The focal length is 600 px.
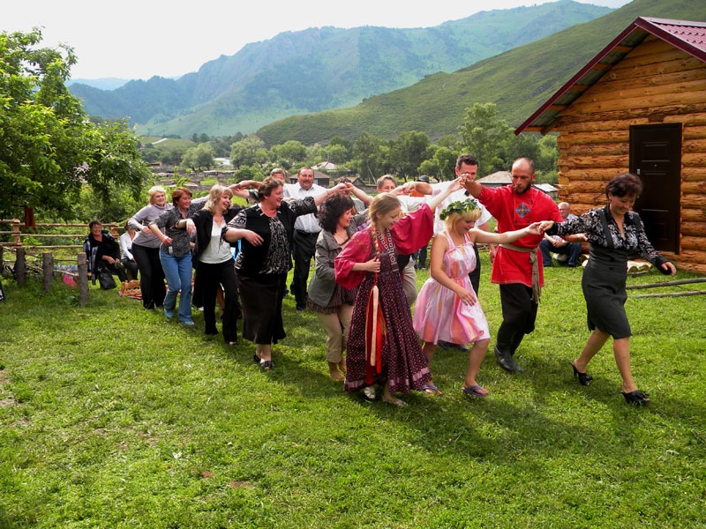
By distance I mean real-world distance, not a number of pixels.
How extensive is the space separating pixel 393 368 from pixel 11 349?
5128 millimetres

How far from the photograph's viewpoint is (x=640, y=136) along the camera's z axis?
1204cm

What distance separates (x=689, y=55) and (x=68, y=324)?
11.4 metres

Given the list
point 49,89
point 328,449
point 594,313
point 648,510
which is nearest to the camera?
point 648,510

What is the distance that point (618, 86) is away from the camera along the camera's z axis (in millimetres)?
12266

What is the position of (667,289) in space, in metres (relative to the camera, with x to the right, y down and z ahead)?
(5.27, 0.42, 10.07)

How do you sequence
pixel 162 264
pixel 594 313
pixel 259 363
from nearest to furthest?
1. pixel 594 313
2. pixel 259 363
3. pixel 162 264

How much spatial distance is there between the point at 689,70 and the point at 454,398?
9000 mm

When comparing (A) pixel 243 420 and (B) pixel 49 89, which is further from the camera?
(B) pixel 49 89

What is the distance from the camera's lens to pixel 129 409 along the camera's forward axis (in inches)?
217

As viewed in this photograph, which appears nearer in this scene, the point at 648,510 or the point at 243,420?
the point at 648,510

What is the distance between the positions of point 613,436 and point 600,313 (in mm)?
1157

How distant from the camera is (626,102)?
12164mm

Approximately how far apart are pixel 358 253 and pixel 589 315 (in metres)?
2.30

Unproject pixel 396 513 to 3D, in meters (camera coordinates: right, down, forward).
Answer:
(0.28, 1.58, 3.80)

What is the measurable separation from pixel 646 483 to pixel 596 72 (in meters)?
10.3

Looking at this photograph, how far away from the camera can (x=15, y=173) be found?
11984 mm

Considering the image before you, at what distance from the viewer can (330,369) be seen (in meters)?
6.28

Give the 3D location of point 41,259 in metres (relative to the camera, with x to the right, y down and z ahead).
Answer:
(-9.13, -0.14, 17.59)

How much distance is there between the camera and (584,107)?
1293cm

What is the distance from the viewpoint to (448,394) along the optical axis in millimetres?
5684

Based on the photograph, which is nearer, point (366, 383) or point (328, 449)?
point (328, 449)

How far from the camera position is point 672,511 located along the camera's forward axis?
3730 millimetres
